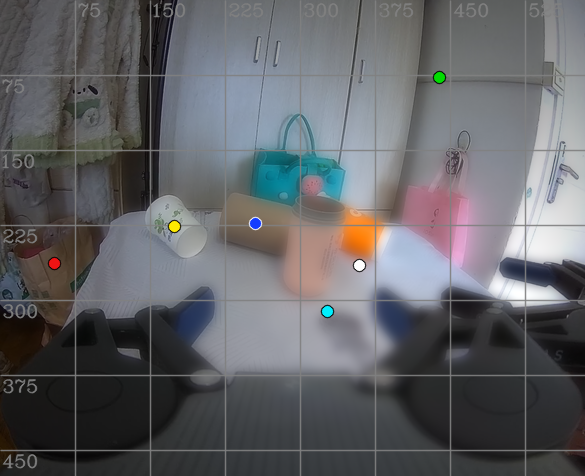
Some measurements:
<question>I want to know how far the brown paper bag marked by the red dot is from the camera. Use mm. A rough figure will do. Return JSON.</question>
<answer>{"answer_mm": 749}</answer>
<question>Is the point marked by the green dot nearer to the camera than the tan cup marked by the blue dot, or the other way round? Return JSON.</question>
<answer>{"answer": "tan cup marked by the blue dot"}</answer>
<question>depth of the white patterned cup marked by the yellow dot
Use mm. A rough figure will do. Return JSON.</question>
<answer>{"answer_mm": 379}</answer>
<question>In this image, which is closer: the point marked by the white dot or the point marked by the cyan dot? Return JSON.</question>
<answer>{"answer": "point marked by the cyan dot"}</answer>
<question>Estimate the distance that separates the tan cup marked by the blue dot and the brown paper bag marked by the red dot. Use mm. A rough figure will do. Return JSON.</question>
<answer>{"answer_mm": 813}</answer>
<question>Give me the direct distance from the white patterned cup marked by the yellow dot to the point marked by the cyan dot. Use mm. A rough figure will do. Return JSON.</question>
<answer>{"answer_mm": 226}</answer>
